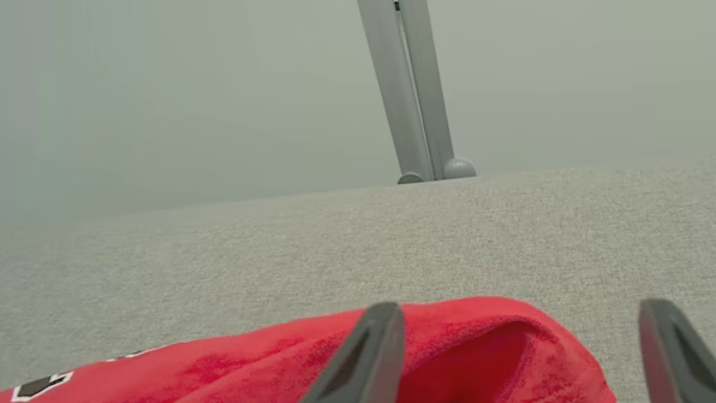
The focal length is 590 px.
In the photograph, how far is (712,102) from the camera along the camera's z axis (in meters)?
0.633

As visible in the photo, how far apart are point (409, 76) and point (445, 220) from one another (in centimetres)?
37.0

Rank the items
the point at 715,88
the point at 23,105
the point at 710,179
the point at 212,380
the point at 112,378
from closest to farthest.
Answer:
the point at 212,380
the point at 112,378
the point at 710,179
the point at 715,88
the point at 23,105

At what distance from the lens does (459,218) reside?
14.73 inches

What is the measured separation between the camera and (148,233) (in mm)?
462

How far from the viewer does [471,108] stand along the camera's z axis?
71.6cm

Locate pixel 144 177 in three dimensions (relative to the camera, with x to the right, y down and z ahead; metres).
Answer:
(-0.266, -0.027, 0.851)

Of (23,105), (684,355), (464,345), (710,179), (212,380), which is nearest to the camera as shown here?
(684,355)

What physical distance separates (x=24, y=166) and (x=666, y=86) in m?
0.813

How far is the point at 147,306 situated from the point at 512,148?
0.493 meters

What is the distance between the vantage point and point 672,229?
1.005ft

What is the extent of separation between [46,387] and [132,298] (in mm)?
102

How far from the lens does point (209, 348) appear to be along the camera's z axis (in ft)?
0.808

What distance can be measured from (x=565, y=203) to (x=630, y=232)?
2.30 inches

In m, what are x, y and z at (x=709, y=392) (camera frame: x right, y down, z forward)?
(0.050, 0.027, 0.074)

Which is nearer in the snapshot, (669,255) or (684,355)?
(684,355)

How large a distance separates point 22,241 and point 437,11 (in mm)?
444

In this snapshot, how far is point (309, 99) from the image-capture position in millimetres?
743

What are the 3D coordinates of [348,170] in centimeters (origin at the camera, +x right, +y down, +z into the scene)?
(-0.9, -3.8, 77.6)

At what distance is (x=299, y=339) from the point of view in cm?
22.9

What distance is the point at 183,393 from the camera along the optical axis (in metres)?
0.233

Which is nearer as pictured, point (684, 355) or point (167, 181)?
point (684, 355)
